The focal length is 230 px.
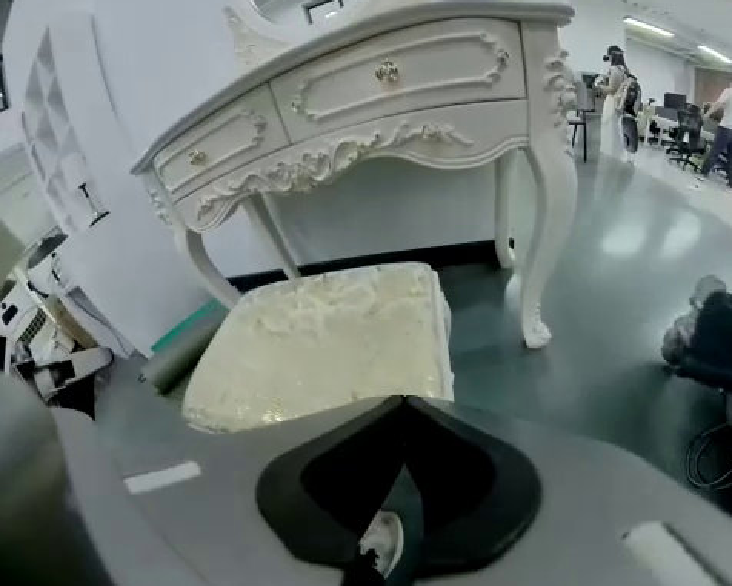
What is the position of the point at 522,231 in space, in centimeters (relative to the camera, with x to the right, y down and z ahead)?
(74.8, -29.7, 94.1)

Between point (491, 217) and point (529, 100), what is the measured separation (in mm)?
586

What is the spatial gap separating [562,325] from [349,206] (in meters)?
0.856

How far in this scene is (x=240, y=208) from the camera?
0.975 m

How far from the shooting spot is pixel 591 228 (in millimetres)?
812

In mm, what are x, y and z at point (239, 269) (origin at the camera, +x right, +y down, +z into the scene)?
(-715, -121, 1263)

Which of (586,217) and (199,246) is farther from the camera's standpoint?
(586,217)

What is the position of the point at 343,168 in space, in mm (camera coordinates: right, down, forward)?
(-44, -214, 375)

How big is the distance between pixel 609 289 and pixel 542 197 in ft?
2.071

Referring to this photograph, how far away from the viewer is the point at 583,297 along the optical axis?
593 mm

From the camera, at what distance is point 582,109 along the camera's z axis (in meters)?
1.206

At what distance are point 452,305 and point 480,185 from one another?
0.441 m

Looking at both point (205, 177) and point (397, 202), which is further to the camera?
point (397, 202)

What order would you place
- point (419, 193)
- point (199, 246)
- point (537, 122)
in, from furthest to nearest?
point (419, 193) → point (199, 246) → point (537, 122)

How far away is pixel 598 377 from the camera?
413 mm

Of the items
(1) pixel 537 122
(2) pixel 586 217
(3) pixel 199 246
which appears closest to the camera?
(1) pixel 537 122

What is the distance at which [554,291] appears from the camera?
2.174 ft

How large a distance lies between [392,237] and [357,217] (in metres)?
0.163

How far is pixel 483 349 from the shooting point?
2.038 feet

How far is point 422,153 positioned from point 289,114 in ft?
0.772

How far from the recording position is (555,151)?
0.829 ft

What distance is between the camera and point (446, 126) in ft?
0.893

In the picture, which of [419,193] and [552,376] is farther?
[419,193]
